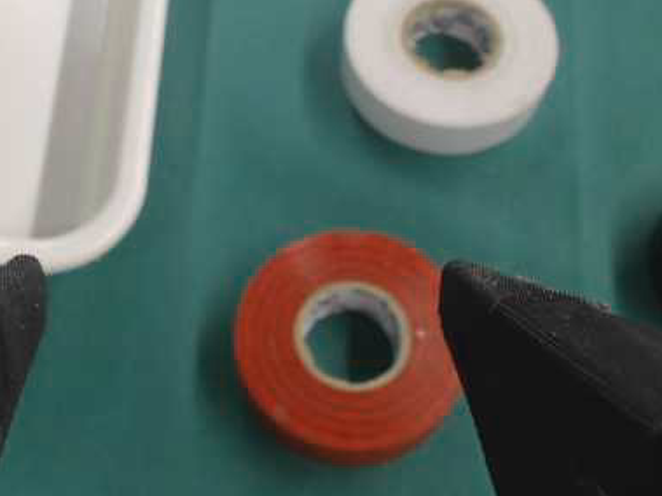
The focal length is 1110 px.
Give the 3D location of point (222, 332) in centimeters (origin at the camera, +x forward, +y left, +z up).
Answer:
(36.9, 3.6, -2.8)

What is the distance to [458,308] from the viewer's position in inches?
6.24

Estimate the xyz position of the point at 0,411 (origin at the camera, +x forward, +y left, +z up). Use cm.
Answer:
(14.2, 4.3, -2.1)

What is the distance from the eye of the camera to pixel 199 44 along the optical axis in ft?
1.372

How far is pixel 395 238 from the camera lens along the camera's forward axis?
1.278ft

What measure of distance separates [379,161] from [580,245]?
0.076 metres

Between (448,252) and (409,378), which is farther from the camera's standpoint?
(448,252)

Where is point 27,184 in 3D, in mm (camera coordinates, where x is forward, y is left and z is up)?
(384, 107, 22)

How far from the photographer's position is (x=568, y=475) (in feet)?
0.443

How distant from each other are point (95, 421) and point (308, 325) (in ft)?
0.248

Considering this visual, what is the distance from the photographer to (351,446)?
337 mm

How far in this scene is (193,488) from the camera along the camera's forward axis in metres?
0.346

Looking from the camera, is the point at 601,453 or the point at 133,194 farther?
the point at 133,194

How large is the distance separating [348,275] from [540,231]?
0.254ft

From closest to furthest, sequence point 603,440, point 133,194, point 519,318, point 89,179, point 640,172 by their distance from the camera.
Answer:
1. point 603,440
2. point 519,318
3. point 133,194
4. point 89,179
5. point 640,172

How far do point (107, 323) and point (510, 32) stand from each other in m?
0.179

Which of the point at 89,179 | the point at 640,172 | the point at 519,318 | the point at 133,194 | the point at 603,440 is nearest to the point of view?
the point at 603,440

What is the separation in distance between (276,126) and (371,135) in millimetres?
34

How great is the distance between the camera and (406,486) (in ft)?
1.160

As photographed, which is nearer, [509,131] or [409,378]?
[409,378]

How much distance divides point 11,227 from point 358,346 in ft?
0.413

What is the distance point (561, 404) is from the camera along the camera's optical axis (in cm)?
12.3

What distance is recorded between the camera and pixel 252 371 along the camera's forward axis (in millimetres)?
345
